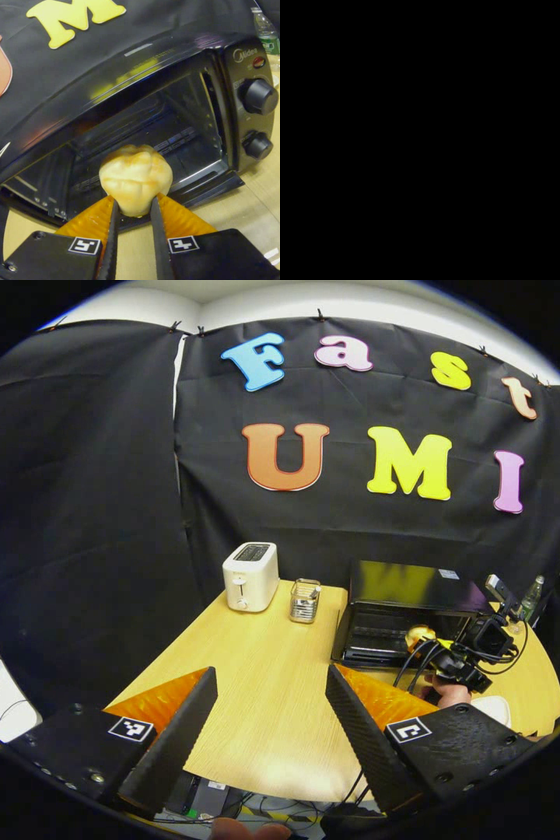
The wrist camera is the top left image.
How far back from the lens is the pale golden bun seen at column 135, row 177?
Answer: approximately 0.137 m
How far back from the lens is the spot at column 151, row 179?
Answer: approximately 0.139 m
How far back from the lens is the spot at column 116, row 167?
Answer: approximately 0.144 m
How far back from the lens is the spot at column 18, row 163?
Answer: approximately 0.124 m
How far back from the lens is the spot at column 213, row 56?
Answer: approximately 0.102 m
